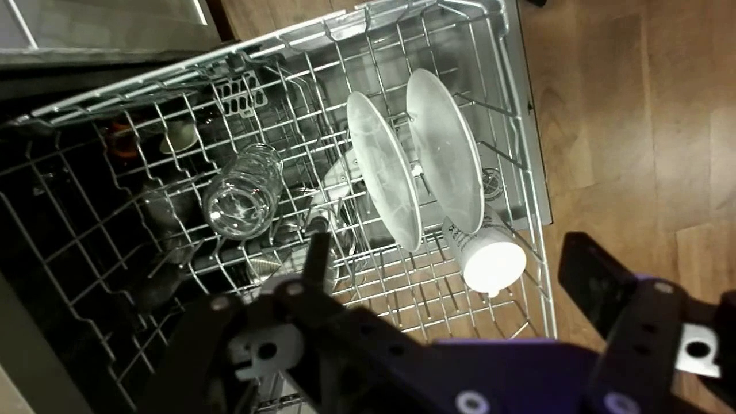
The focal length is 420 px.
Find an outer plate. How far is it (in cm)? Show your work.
Pixel: (447, 150)
Endpoints: (417, 69), (476, 232)
Apparent size = √((476 - 417)² + (232 - 69)²) = 173 px
Physical size ≈ 19.2 cm
Depth = focal length · physical size / apparent size = 420 · 19.2 / 173 = 46.6 cm
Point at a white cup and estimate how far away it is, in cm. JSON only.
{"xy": [494, 267], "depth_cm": 53.0}
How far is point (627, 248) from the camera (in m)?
1.332
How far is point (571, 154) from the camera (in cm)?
121.0
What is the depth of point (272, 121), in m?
0.578
